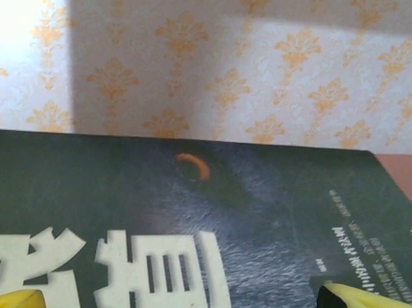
Determine the axial distance between the fingertips and the glossy black paperback at pixel (165, 215).
A) 4.8cm
B) 1.6cm
C) 2.8cm
D) 0.9cm
-> A)
Sideways, where's the glossy black paperback at pixel (165, 215) compared to the fingertips?
-> 0.7cm left
